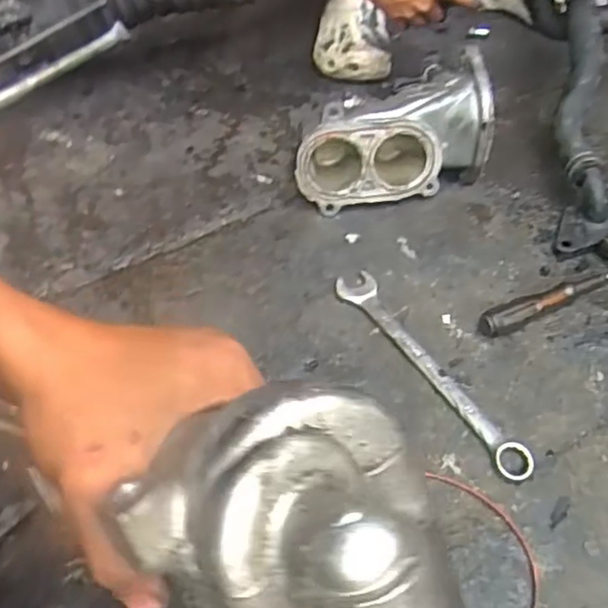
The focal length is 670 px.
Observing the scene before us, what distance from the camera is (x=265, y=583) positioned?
0.210m

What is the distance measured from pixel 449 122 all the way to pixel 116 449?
601mm

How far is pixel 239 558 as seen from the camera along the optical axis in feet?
0.678

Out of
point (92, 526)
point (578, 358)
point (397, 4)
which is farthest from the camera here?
point (397, 4)

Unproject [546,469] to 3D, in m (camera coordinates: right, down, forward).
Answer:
(0.209, 0.142, 0.589)

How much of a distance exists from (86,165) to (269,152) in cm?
24.0

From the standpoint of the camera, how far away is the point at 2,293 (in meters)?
0.272

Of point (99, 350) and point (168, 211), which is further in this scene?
point (168, 211)

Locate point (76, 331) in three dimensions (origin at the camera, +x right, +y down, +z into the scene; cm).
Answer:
(-9.1, 1.0, 27.0)

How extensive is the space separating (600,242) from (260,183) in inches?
15.61

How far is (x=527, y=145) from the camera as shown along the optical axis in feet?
2.698

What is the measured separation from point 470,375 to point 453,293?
10.1cm

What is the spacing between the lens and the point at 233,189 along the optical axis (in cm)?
82.8

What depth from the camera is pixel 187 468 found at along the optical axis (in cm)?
22.6

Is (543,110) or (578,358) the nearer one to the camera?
(578,358)

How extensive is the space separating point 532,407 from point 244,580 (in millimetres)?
475

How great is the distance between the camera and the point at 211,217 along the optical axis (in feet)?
2.623

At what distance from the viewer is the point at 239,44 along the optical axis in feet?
3.411

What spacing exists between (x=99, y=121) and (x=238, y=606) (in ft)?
2.770

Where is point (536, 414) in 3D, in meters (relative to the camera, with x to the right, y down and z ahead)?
(0.211, 0.099, 0.618)

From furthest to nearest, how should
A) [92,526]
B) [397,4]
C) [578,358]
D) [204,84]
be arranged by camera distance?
[204,84]
[397,4]
[578,358]
[92,526]

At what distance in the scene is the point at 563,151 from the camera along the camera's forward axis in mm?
735

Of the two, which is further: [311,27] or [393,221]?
[311,27]
